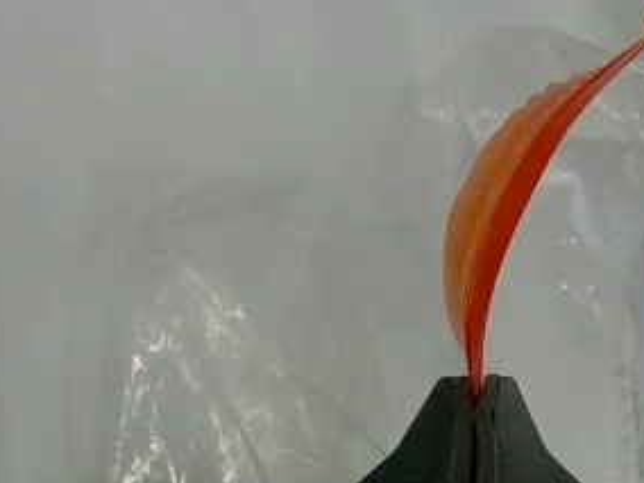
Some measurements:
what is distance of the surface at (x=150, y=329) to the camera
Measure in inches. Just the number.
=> 13.7
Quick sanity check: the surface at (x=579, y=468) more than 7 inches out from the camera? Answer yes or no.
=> yes
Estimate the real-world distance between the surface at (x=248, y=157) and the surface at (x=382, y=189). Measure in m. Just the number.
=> 0.061
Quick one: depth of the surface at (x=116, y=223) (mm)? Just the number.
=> 357
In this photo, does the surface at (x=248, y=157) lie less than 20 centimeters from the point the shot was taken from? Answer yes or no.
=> no
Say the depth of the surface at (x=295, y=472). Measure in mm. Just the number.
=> 349
